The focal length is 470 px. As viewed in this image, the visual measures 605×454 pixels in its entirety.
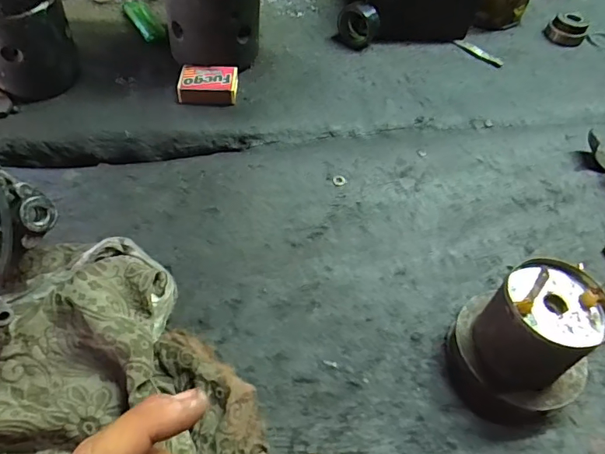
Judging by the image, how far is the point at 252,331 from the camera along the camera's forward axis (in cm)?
31.3

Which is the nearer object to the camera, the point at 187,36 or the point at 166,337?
the point at 166,337

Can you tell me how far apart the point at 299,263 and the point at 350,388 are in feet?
0.303

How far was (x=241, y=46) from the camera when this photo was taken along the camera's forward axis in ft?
1.410

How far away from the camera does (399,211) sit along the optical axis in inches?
14.76

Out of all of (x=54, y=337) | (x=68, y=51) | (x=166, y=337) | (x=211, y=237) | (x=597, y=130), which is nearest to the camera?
(x=54, y=337)

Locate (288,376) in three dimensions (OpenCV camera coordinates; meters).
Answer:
(-0.010, 0.091, 0.295)

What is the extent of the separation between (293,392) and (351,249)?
4.51 inches

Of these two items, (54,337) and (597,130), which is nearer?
(54,337)

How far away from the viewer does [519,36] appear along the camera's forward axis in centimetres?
53.1

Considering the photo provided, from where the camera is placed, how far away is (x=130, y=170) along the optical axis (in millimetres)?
377

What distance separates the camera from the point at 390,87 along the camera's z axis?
455 mm

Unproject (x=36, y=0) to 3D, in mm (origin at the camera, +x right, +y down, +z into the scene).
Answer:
(-211, -180, 344)

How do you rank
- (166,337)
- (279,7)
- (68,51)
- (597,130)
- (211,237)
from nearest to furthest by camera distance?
(166,337), (211,237), (68,51), (597,130), (279,7)

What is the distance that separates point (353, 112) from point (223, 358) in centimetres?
25.4

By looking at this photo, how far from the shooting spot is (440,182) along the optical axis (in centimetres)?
39.1

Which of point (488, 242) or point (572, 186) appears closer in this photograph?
point (488, 242)

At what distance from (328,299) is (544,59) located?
37.8cm

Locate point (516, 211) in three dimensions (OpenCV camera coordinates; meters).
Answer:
(0.169, -0.013, 0.380)

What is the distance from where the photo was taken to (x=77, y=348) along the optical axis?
0.269 meters

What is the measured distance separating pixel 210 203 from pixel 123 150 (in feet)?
0.353

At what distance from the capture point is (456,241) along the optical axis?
0.360 m

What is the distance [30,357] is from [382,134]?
31.6cm
